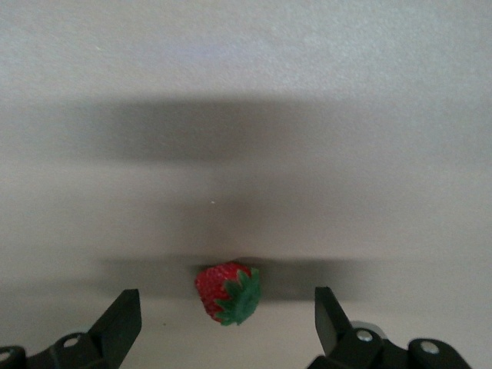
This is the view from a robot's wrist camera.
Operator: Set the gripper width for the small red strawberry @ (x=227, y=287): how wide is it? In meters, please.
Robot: 0.032
